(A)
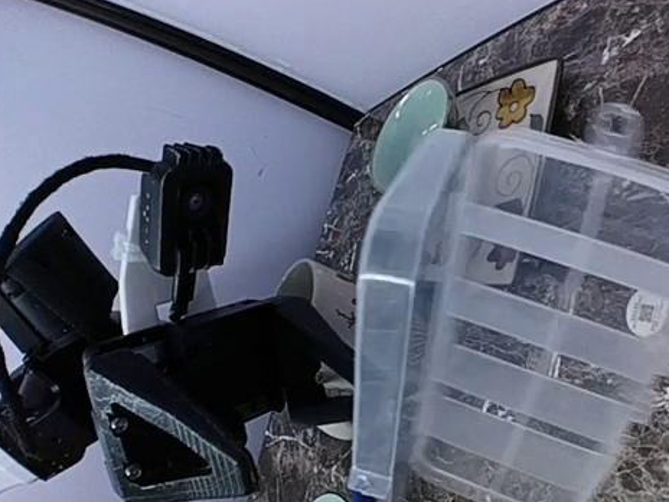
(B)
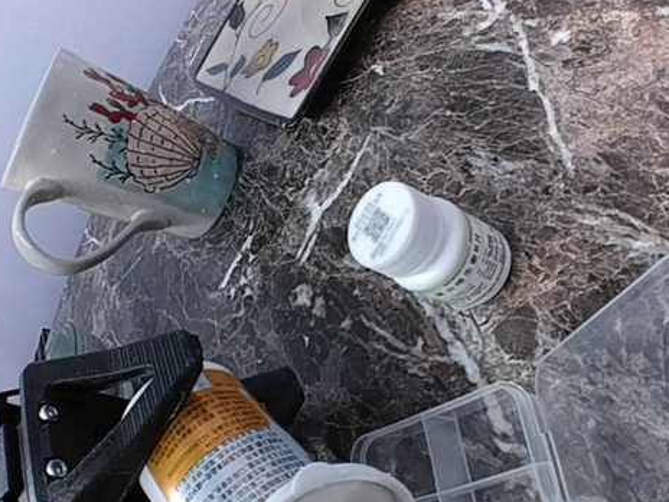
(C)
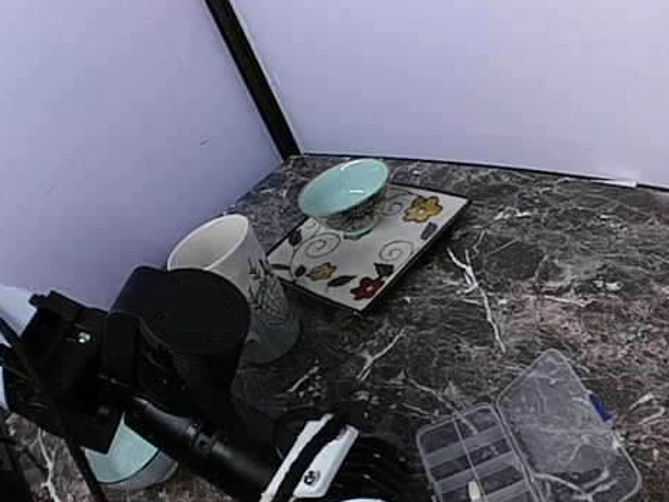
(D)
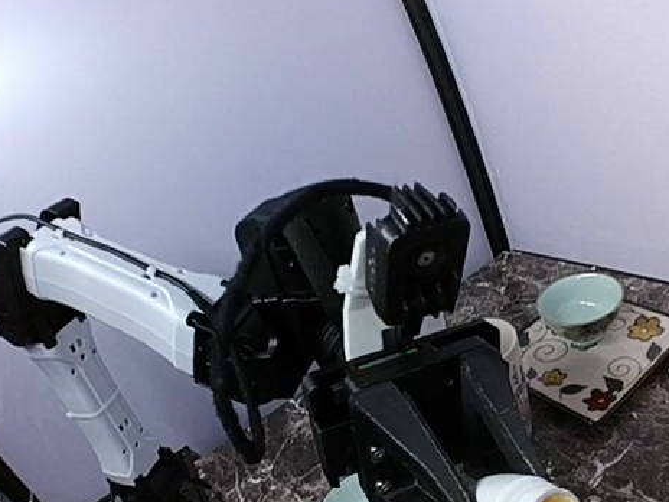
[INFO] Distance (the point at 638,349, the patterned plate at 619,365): 3.8 cm
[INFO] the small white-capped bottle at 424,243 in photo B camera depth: 13.1 cm
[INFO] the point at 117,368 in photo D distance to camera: 70.8 cm
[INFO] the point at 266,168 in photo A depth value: 78.4 cm
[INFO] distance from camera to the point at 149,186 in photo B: 28.0 cm
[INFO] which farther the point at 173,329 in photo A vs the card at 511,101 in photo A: The card at 511,101 in photo A
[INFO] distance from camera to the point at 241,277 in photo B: 27.6 cm
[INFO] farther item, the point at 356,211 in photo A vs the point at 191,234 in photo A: The point at 356,211 in photo A
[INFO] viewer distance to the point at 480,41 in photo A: 55.5 cm
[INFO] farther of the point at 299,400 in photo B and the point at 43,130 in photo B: The point at 43,130 in photo B
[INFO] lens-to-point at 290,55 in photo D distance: 77.2 cm
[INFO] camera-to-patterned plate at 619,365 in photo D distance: 52.2 cm
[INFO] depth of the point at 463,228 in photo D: 17.9 cm
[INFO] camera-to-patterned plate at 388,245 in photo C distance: 57.5 cm
